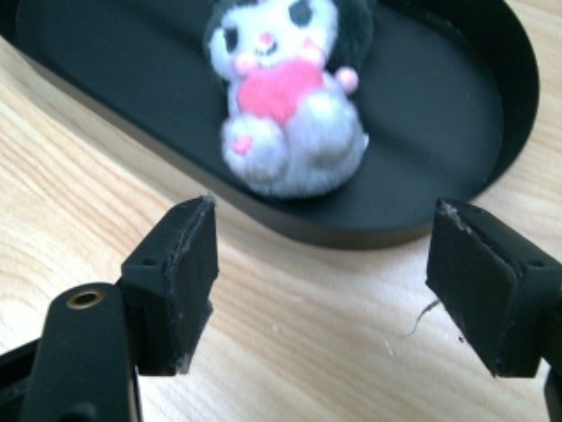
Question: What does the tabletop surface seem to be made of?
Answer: Light wood or wood-look laminate

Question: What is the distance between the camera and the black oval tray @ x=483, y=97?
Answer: roughly 18.4 cm

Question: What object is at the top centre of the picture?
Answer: A plush toy holding a pink heart

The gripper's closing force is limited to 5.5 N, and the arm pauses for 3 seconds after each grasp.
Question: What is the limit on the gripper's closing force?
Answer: The gripper's closing force is limited to 5.5 N.

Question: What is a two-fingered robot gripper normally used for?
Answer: It is used for grasping, holding and moving objects.

